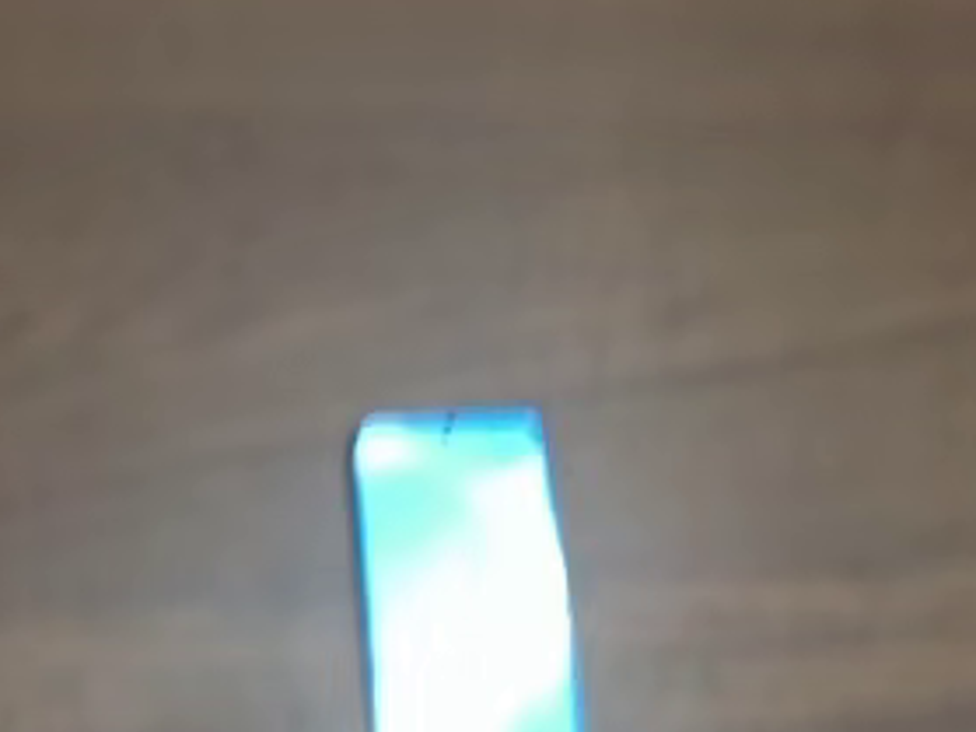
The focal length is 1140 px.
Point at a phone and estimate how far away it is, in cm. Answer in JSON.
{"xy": [467, 593], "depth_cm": 42.3}
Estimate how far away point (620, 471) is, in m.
0.456
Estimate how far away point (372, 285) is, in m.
0.458
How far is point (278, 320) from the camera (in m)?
0.446
